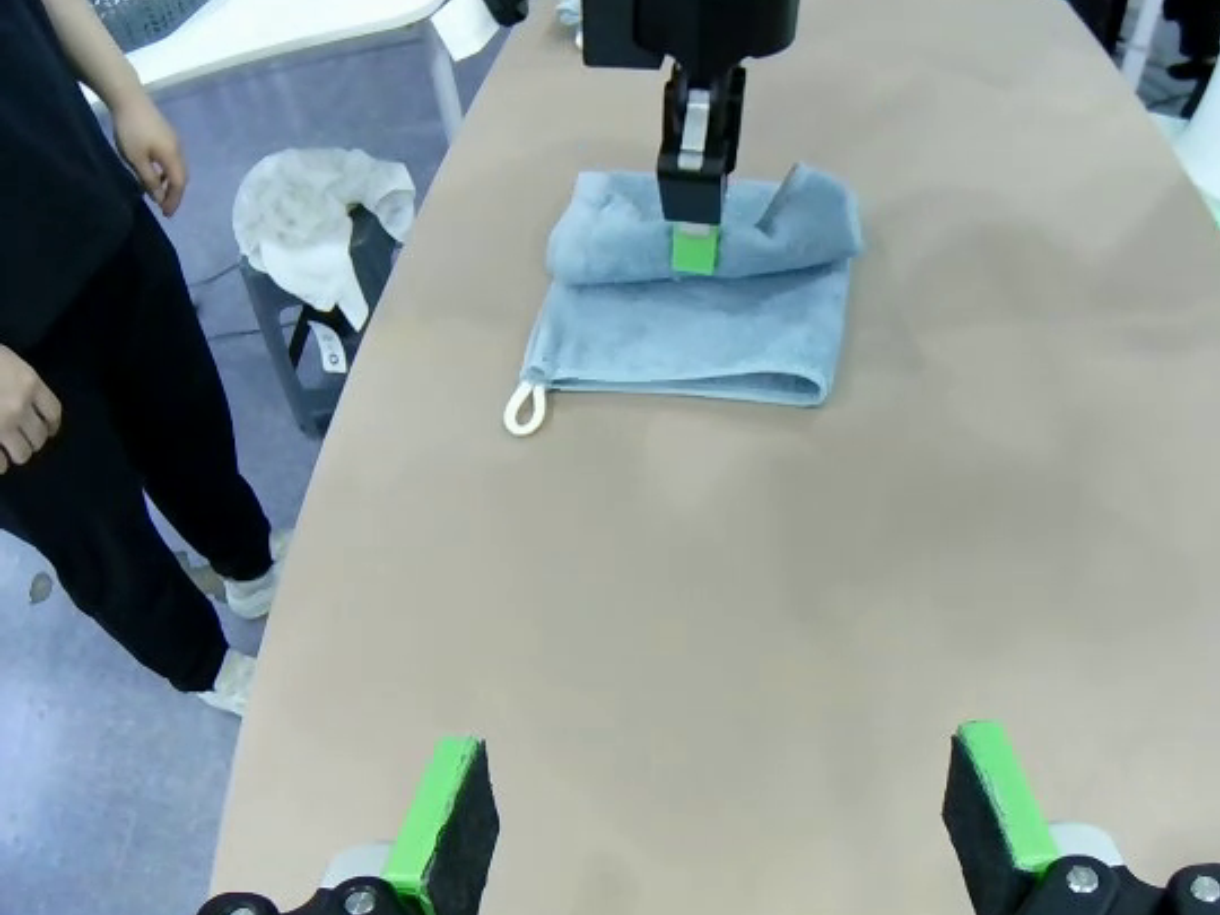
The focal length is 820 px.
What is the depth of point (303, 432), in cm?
156.8
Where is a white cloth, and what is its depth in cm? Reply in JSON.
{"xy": [299, 195], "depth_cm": 120.0}
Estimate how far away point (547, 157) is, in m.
0.562
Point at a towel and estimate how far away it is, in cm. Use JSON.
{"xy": [751, 330], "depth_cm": 45.5}
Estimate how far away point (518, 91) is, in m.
0.625
